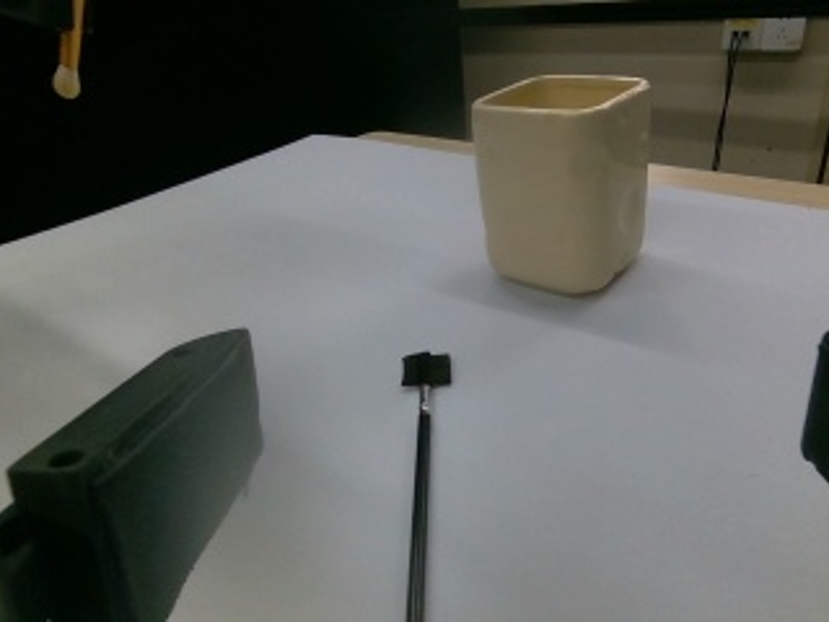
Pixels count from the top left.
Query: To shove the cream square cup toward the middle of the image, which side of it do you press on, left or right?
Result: right
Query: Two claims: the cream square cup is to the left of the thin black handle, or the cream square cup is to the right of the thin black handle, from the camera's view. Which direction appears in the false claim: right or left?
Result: left
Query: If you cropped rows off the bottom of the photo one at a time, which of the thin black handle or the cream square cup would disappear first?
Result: the thin black handle
